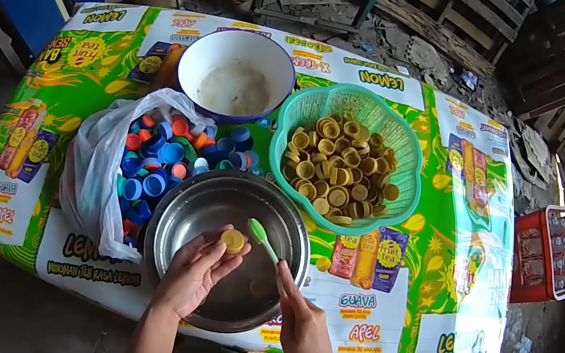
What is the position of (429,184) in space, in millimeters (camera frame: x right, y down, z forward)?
(308, 11, 609)

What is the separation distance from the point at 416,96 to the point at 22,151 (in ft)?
2.905

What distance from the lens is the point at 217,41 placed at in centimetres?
58.9

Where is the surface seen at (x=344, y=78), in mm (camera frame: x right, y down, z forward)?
(138, -215, 662)

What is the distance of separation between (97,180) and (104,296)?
0.619 feet

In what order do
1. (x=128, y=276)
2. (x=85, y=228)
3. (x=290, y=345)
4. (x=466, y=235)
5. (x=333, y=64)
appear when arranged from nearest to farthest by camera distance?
1. (x=290, y=345)
2. (x=85, y=228)
3. (x=128, y=276)
4. (x=466, y=235)
5. (x=333, y=64)

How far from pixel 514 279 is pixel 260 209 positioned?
84.1 cm

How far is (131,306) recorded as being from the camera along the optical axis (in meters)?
0.429

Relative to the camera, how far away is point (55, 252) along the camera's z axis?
425mm

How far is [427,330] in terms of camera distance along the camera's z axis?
1.607 ft

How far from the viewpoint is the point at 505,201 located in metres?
0.643

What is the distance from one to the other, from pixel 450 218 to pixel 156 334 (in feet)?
1.893

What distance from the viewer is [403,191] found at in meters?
0.519

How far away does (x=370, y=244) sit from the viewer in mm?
536

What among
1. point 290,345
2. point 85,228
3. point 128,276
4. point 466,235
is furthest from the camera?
point 466,235

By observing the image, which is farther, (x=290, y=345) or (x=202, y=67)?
(x=202, y=67)

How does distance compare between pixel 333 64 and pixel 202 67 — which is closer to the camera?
pixel 202 67

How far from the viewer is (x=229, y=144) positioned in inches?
21.48

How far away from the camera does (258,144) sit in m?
0.565

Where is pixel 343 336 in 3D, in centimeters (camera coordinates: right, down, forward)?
(10.7, 26.2, 46.9)

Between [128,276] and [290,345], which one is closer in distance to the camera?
[290,345]

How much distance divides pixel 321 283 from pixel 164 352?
284 mm

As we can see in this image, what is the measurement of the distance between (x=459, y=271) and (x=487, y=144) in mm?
358
